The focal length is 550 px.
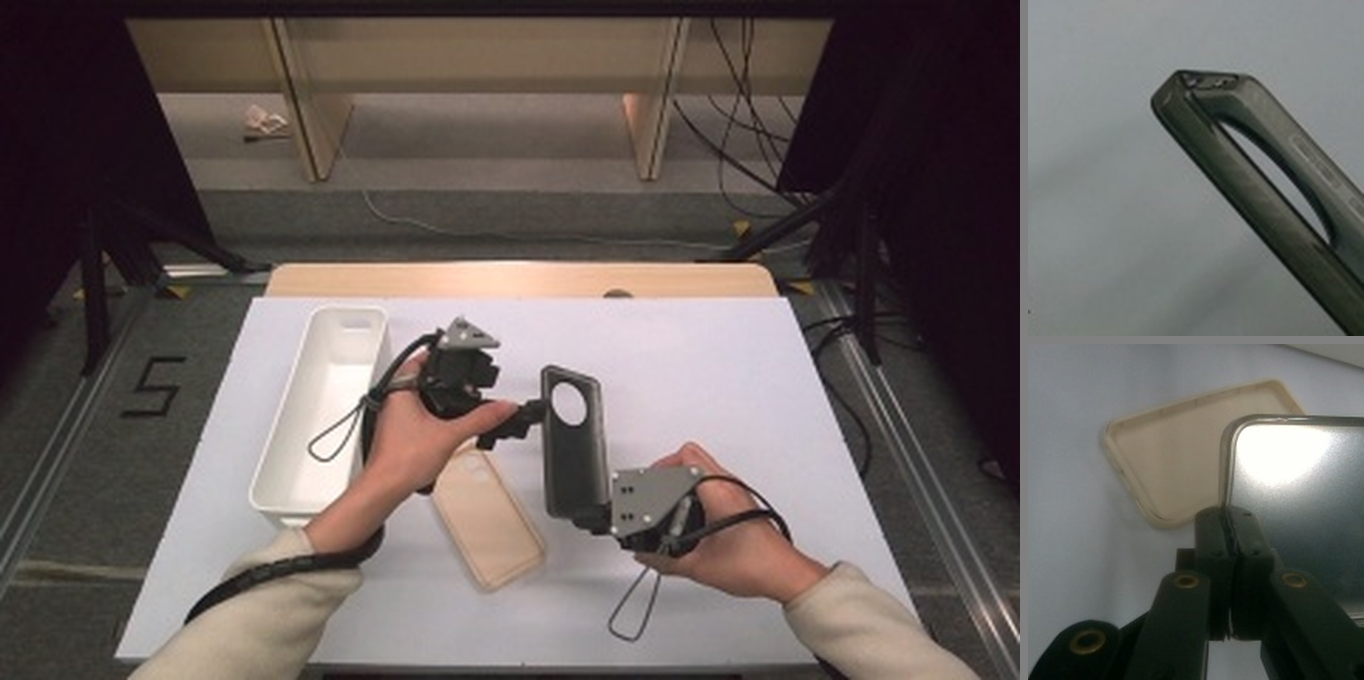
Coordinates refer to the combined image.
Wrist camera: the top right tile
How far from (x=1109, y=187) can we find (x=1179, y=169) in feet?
0.129

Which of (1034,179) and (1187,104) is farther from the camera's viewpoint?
(1034,179)

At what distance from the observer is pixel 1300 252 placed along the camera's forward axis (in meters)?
0.121

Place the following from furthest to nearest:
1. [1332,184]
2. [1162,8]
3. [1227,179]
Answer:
[1162,8] → [1332,184] → [1227,179]

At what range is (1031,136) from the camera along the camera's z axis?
28.1 cm

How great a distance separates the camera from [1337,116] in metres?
0.336

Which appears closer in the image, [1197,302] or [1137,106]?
[1197,302]

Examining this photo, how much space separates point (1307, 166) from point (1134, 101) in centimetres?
16.8

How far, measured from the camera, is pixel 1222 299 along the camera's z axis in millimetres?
249

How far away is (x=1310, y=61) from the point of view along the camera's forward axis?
0.362 meters

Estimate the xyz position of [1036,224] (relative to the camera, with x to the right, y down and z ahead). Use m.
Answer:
(-0.075, 0.026, 0.251)

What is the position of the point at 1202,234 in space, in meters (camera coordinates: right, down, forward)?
(0.003, 0.033, 0.268)

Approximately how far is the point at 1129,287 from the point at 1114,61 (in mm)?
146

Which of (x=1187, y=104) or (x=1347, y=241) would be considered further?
(x=1347, y=241)

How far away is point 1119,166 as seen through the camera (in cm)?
28.1

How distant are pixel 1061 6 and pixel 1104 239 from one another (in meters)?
0.171

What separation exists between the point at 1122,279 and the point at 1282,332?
76mm

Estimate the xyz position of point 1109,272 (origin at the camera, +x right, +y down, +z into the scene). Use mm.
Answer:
(-40, 47, 245)

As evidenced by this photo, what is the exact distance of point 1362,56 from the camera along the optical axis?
0.376 meters

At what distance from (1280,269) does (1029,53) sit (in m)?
0.188

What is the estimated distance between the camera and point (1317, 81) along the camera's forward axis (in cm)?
35.2

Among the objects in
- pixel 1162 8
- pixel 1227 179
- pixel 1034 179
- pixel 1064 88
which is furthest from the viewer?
pixel 1162 8

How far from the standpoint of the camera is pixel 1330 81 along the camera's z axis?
354mm
